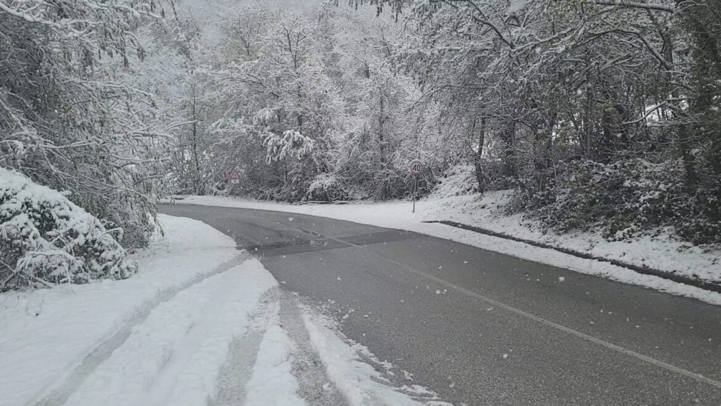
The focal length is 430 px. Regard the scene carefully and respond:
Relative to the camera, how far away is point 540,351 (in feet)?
15.0

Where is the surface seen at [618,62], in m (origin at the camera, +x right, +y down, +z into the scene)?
(5.75, -3.14, 9.48)

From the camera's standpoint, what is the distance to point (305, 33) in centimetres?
2914

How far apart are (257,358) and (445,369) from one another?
195cm

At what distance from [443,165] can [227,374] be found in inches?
899

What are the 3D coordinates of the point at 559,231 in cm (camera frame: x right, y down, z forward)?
(518, 75, 1107)

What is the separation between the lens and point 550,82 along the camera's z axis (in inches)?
368

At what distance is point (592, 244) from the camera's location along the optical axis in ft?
31.7

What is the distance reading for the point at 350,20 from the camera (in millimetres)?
34750

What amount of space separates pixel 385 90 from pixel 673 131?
17.4m

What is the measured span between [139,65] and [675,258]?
1218 inches

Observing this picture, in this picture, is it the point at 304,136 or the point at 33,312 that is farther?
the point at 304,136

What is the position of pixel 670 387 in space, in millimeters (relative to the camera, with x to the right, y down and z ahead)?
(2722, 1619, 3729)

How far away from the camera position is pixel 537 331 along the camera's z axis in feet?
16.9

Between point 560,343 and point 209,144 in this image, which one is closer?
point 560,343

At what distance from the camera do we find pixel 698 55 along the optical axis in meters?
7.00

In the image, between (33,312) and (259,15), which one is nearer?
(33,312)

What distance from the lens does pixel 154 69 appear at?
35.7 m

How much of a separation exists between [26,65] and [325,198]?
21.0 m

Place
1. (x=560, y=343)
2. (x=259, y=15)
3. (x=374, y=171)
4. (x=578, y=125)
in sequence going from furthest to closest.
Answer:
1. (x=259, y=15)
2. (x=374, y=171)
3. (x=578, y=125)
4. (x=560, y=343)

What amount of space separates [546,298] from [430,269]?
98.8 inches

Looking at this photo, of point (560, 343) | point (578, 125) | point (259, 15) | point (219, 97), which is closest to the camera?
point (560, 343)

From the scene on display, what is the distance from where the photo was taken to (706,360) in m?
4.25
